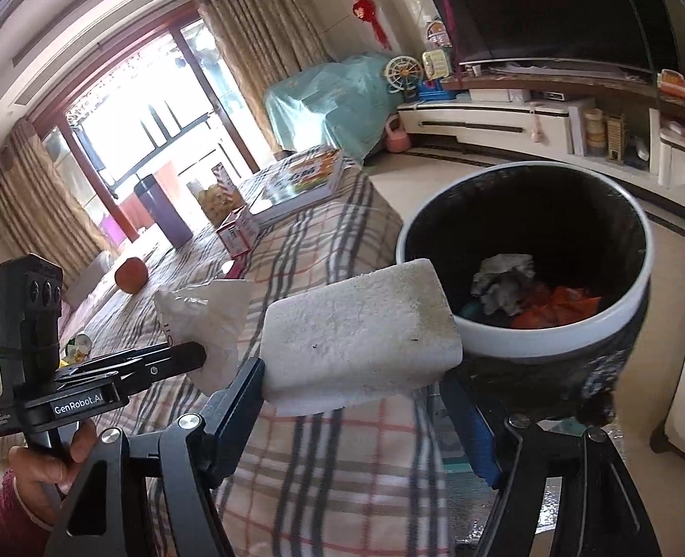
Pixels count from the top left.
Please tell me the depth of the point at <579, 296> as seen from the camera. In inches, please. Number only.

7.6

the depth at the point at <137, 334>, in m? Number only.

0.396

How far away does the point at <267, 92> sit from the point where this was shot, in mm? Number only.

2097

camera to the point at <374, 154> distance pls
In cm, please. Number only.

192.9

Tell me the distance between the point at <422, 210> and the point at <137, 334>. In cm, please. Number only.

45.9

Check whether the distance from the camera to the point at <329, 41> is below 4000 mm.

Yes.

